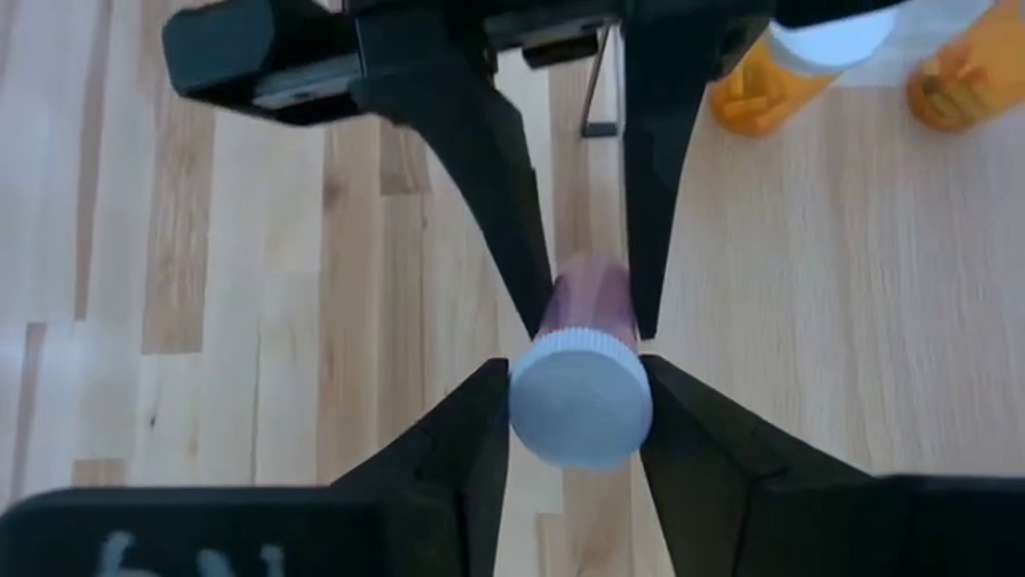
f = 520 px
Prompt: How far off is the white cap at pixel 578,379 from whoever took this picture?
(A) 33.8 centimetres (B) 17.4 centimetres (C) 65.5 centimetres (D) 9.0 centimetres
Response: D

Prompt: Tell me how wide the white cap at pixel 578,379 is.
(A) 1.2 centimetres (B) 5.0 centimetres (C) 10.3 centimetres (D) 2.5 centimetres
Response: D

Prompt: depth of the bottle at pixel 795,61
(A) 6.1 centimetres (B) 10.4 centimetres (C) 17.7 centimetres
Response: C

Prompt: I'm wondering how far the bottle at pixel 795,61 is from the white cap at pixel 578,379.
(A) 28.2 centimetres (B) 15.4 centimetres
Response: B

